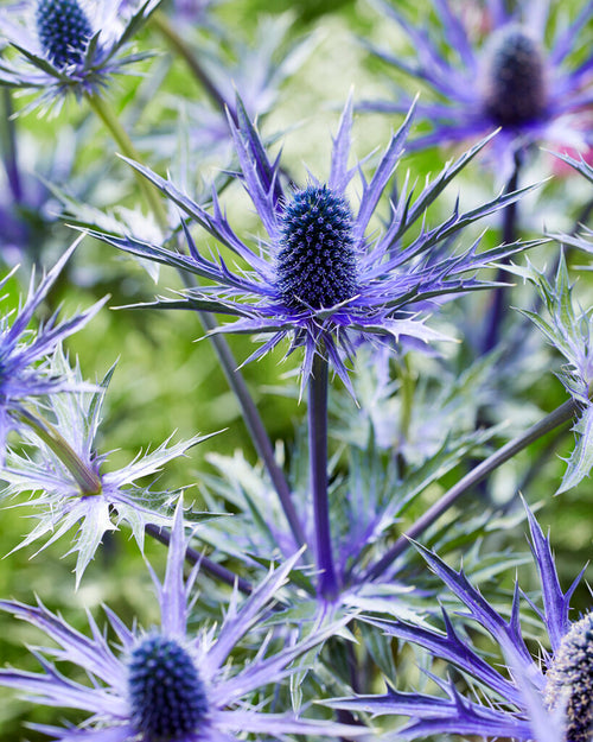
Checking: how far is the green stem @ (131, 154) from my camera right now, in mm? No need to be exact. 296
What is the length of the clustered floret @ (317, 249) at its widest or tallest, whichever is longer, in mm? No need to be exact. 28
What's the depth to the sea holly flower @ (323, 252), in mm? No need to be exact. 249
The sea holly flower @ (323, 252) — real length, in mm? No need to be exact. 97
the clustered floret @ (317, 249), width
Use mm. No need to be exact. 17
